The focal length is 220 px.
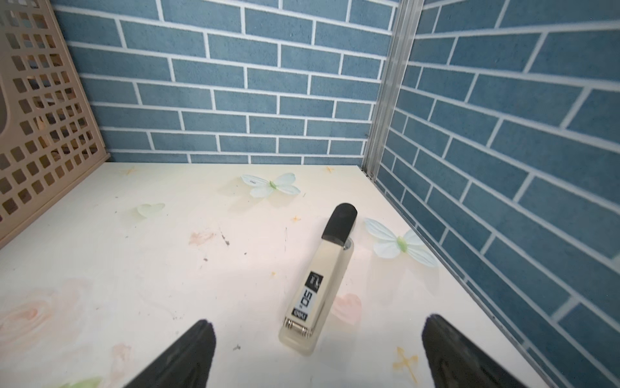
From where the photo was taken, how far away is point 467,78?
0.323 m

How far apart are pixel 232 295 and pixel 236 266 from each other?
36 millimetres

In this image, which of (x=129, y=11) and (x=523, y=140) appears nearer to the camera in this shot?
(x=523, y=140)

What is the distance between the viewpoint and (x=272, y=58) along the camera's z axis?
16.25 inches

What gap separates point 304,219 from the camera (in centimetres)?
34.2

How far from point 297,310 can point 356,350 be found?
0.067 meters

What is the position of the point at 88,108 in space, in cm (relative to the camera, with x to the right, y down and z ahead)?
(-38.3, -14.5, 37.4)

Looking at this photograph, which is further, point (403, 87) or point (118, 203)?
point (403, 87)

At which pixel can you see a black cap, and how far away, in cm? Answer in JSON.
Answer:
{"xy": [340, 224], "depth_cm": 24.7}

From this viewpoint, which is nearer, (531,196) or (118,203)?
(531,196)

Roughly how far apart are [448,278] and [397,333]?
0.117 m

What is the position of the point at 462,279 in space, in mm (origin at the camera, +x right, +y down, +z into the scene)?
(244, 120, 349)

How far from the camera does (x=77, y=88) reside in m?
0.352

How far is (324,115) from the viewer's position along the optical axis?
1.625 feet

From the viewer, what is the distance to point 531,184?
9.84 inches

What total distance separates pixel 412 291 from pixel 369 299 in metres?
0.058

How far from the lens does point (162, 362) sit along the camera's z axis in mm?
69

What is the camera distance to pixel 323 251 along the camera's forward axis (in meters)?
0.224
